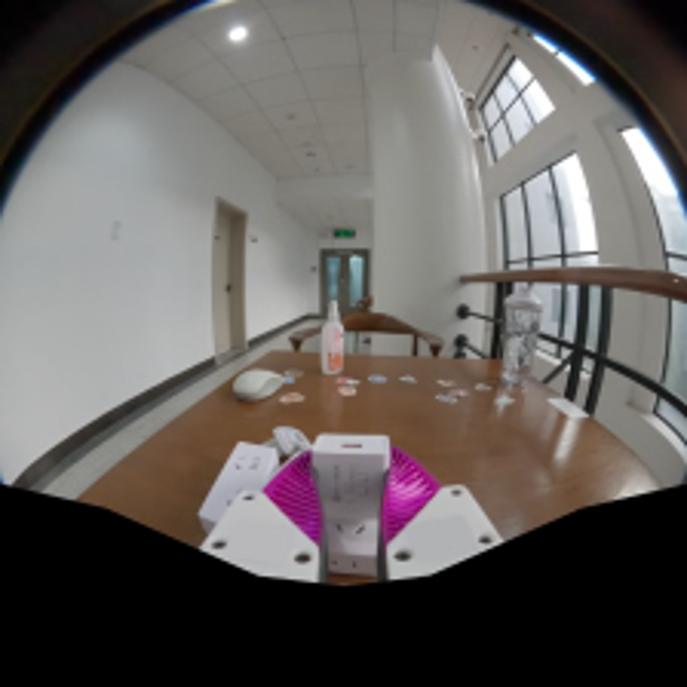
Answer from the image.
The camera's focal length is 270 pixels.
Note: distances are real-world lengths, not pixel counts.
Operator: The point at <338, 194> from the point at <157, 507>, distance?
Robot: 18.0 feet
Operator: The point at <145, 213> from the point at <305, 394>, distance?
Robot: 7.6 feet
Operator: The point at <525, 157> from the point at <375, 391>, distance?
Robot: 18.5 feet
Operator: What's the camera's distance to the point at <157, 507>?
Robot: 0.5 feet
Operator: Checking: how far is the point at <305, 394> from my camera right now?
Robot: 1.5 feet
